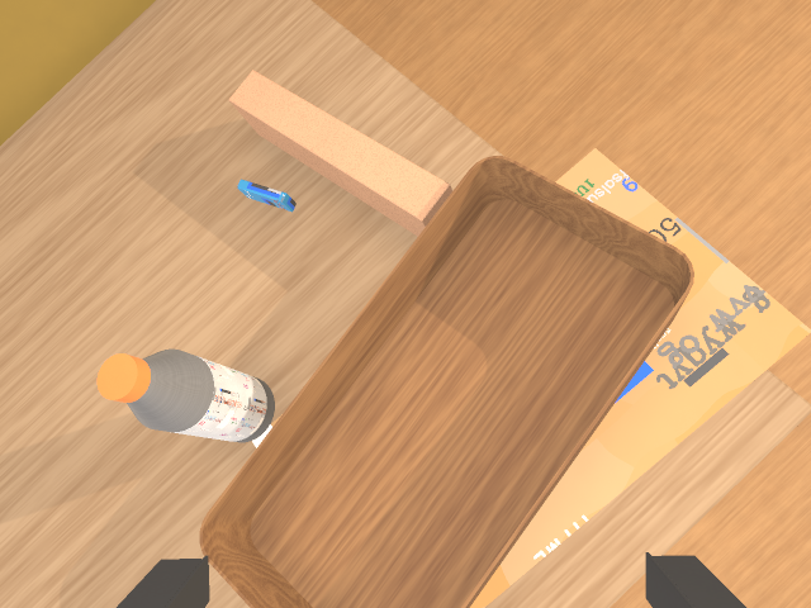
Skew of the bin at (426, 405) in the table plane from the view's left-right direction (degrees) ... 52
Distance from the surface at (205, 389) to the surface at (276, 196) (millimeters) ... 210
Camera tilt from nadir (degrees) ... 23
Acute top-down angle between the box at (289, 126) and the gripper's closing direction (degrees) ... 39
